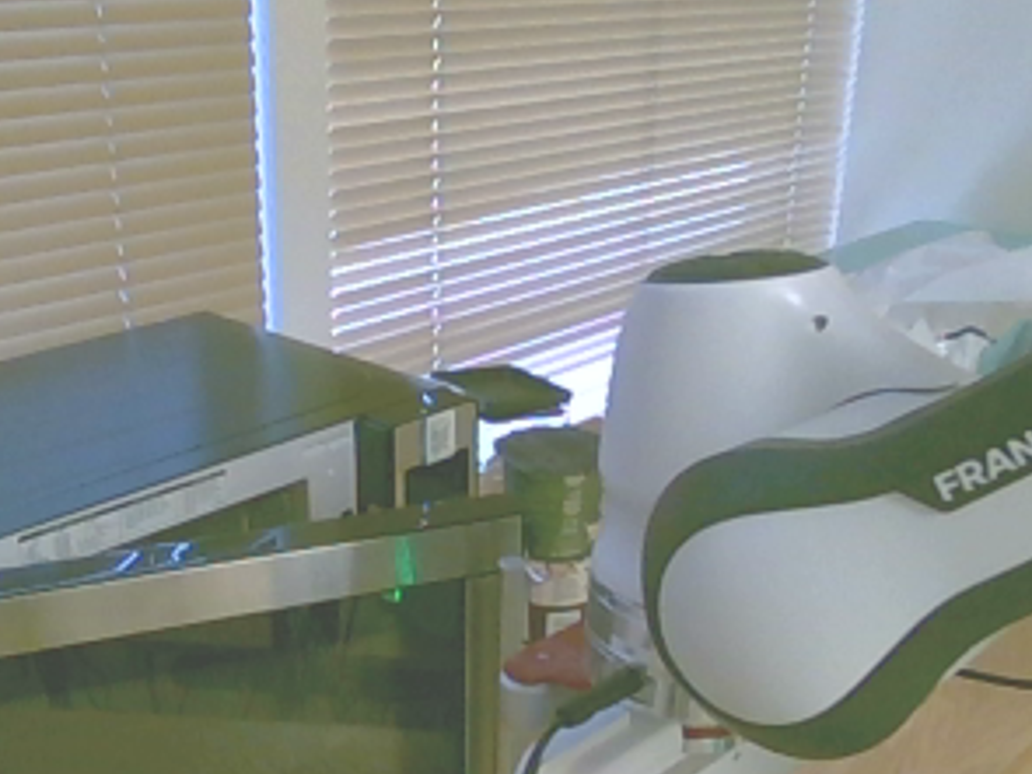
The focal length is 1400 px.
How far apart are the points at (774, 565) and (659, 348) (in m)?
0.132
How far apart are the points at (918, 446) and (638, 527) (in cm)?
16.5
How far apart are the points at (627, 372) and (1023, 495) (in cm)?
18.4
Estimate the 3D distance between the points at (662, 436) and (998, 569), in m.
0.161
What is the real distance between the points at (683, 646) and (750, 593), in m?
0.032
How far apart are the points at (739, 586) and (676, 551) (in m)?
0.026
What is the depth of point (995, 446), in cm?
36.5
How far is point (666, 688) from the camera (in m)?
0.547
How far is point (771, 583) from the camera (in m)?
0.402
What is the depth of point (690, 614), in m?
0.422
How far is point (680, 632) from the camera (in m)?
0.428
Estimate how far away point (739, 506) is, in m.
0.411
